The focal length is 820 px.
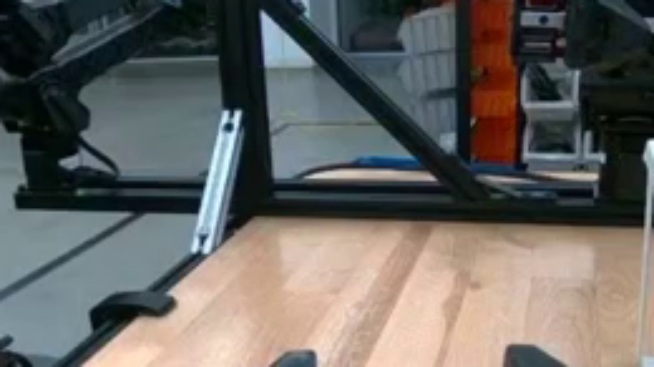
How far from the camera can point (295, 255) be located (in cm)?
71.0

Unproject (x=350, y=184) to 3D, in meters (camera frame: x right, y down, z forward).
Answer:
(0.024, 0.003, 0.836)

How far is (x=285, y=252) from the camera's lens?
712mm

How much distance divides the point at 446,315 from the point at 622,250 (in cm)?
19.2

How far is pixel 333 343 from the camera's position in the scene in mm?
534

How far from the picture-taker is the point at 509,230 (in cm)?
73.4

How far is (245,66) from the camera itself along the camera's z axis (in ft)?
2.527

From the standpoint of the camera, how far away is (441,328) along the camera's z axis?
21.52 inches

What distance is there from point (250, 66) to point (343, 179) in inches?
6.24

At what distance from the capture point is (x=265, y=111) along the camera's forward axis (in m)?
0.796

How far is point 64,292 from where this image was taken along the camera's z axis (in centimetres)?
296.4

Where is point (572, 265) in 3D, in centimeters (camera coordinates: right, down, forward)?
(19.4, 6.6, 64.5)

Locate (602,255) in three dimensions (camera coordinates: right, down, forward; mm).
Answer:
(225, 59, 666)

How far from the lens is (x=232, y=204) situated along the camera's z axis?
800mm

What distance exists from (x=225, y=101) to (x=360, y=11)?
467.9cm

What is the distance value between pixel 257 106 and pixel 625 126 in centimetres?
33.4
